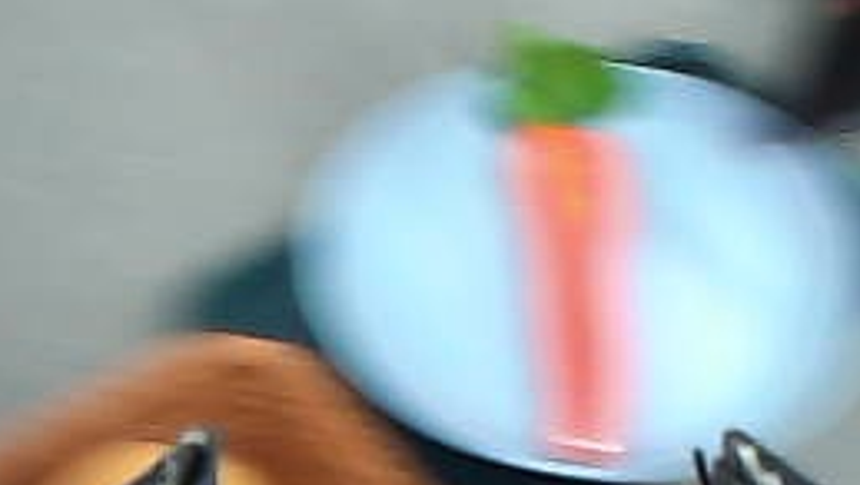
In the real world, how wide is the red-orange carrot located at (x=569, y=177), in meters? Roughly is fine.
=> I'd say 0.04 m.
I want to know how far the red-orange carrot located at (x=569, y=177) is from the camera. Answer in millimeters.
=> Around 618 mm.
